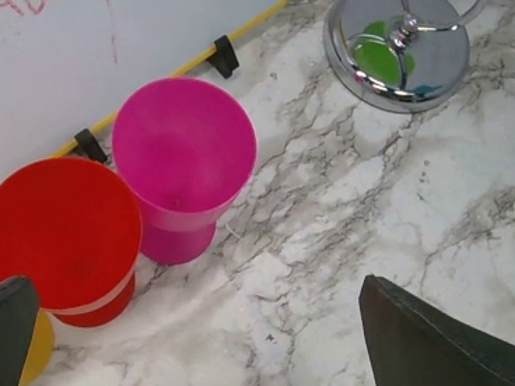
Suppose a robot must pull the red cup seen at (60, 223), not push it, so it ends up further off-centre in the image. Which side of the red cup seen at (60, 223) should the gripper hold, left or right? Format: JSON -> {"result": "left"}
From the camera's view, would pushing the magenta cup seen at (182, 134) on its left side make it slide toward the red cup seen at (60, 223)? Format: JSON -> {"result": "no"}
